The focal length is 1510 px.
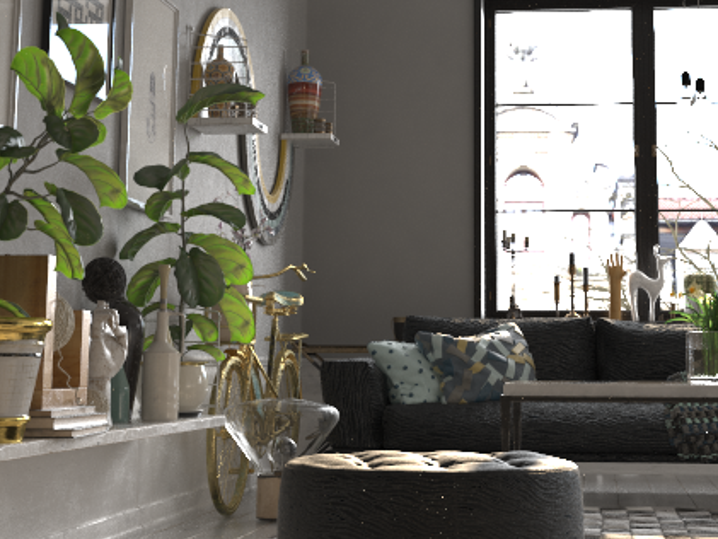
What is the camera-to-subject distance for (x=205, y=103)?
5.17 metres

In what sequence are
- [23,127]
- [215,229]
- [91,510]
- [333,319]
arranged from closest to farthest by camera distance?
1. [23,127]
2. [91,510]
3. [215,229]
4. [333,319]

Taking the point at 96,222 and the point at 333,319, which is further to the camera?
the point at 333,319

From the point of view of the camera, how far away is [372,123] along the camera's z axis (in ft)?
26.8

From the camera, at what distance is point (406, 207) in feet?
26.6

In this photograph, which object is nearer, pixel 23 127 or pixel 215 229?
pixel 23 127

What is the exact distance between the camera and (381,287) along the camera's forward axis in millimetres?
8108

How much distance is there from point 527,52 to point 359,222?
3179 cm

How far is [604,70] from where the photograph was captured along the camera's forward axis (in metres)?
38.8

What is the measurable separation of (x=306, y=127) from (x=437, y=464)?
4.27 m

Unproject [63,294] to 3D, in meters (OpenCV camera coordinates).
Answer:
(-0.88, 0.07, 4.59)

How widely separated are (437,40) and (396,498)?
5.10 m

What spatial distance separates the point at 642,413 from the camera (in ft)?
20.5

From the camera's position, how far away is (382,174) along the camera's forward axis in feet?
26.7

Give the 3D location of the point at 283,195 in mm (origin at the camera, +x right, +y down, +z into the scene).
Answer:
(-374, -373, 7556)

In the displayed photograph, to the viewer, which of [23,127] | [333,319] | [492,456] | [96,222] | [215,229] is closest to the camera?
[96,222]

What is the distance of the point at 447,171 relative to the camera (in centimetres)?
809

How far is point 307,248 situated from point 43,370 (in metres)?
4.52

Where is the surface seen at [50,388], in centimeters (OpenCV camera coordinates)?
(-75, 28, 375)

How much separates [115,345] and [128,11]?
129 cm

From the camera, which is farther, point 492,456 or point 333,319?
point 333,319

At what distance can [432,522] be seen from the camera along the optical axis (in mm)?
3348

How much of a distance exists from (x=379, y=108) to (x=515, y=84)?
31481 millimetres
